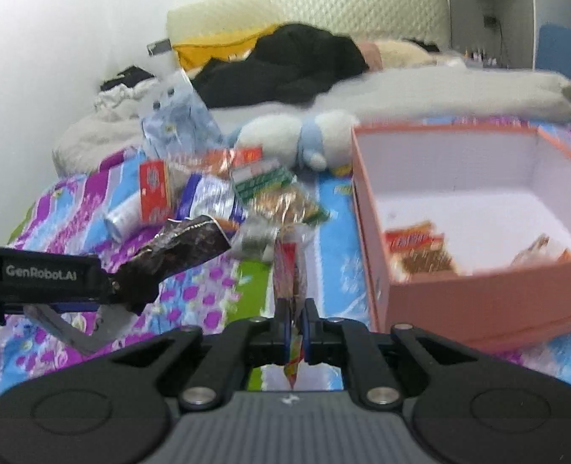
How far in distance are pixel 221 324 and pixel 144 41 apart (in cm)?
219.1

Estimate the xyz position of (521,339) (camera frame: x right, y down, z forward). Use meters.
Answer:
(0.219, 0.100, 0.218)

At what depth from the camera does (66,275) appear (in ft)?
0.349

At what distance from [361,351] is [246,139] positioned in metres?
0.504

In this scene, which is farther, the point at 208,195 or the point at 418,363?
the point at 208,195

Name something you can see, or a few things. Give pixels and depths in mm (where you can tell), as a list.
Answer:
- pink open box (498, 299): 189 mm
- thin red snack packet (287, 269)

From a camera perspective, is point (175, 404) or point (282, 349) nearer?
point (175, 404)

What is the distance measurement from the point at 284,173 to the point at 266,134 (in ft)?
0.254

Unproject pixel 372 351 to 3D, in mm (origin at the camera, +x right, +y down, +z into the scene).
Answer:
(22, 31, 75)

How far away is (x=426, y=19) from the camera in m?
1.526

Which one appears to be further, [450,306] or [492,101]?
[492,101]

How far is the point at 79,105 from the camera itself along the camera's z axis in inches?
55.86

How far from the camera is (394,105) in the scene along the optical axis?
0.652 m

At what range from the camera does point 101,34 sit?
1.515 metres

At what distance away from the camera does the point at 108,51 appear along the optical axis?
1640mm

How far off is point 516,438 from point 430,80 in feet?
3.219

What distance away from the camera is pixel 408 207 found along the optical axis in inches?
17.68

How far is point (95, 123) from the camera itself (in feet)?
2.753
